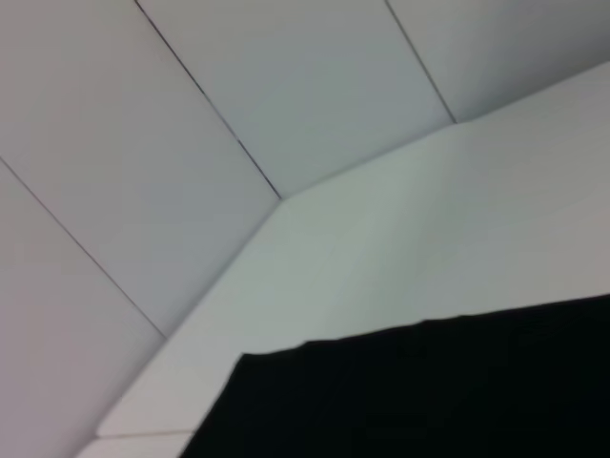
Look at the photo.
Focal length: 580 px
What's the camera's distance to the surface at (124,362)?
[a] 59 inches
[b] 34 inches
b
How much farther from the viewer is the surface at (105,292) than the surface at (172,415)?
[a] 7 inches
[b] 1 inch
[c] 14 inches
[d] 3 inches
a
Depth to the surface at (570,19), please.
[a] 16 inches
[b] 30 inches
b
